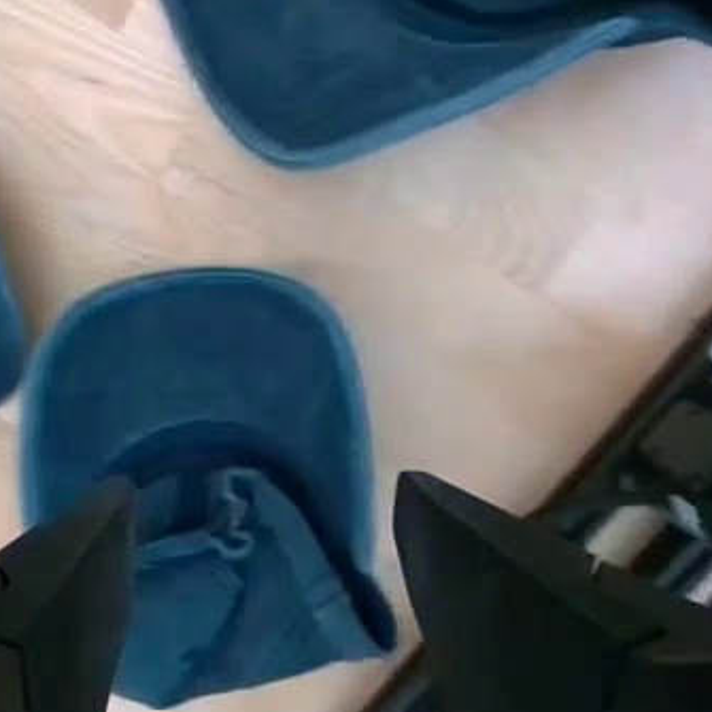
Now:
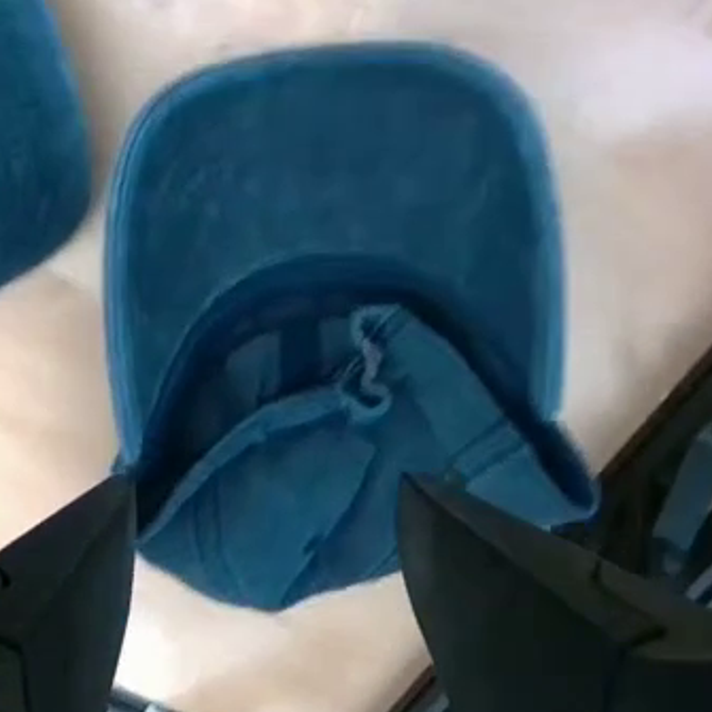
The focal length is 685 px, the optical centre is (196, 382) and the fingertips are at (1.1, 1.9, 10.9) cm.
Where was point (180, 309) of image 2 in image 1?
[87, 459]
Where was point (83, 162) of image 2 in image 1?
[18, 347]
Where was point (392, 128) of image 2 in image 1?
[256, 335]
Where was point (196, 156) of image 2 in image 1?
[105, 346]
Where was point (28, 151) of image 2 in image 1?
out of view
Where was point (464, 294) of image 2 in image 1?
[309, 465]
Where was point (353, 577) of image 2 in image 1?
[235, 683]
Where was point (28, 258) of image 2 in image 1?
out of view
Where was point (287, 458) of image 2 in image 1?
[169, 584]
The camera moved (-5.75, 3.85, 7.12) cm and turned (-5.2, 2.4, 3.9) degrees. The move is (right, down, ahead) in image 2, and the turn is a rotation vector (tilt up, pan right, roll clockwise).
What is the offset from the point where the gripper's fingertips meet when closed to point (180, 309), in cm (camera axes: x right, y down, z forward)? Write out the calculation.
In image 1: (87, 459)
Lens distortion: small
Without the rotation = (87, 459) rotated by (5.2, -2.4, -3.9) degrees = (62, 405)
Disparity in x = 62 - 180 = -118 px
Pixels from centre = 62 - 196 = -134 px
Depth = (focal length × move right - pixels from centre × move ahead) / disparity = (685 × (-5.75) - (-134) × 7.12) / (-118) = (-3938.75 - (-954.08)) / (-118) = -2984.67 / (-118) = 25.3 cm
Right of the camera = (x - centre x) × depth / focal length = (180 - 196) × 25.3 / 685 = -0.6 cm
Down from the camera = (y - centre y) × depth / focal length = (309 - 382) × 25.3 / 685 = -2.7 cm
From the fingertips = (right, down, depth) - fingertips = (-0.6, -2.7, 25.3) - (1.1, 1.9, 10.9) = (-1.7, -4.6, 14.4) cm
Between the fingers? no
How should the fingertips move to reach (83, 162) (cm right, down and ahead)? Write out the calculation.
In image 1: (18, 347)
Lens distortion: small
Without the rotation = (18, 347) rotated by (5.2, -2.4, -3.9) degrees = (-19, 297)
Disparity in y = 297 - 162 = 135 px
Pixels from centre = 297 - 382 = -85 px
Depth = (focal length × move down - pixels from centre × move ahead) / disparity = (685 × 3.85 - (-85) × 7.12) / 135 = (2637.25 - (-605.2)) / 135 = 3242.45 / 135 = 24.0 cm
Right of the camera = (x - centre x) × depth / focal length = (83 - 196) × 24.0 / 685 = -4.0 cm
Down from the camera = (y - centre y) × depth / focal length = (162 - 382) × 24.0 / 685 = -7.7 cm
From the fingertips = (right, down, depth) - fingertips = (-4.0, -7.7, 24.0) - (1.1, 1.9, 10.9) = (-5.1, -9.6, 13.1) cm
Between the fingers? no
